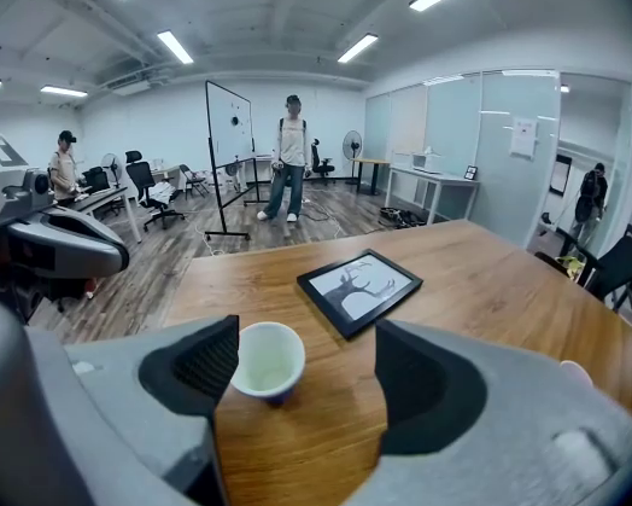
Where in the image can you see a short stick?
not in view
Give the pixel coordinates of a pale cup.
(267, 360)
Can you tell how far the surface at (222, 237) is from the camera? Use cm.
approximately 213 cm
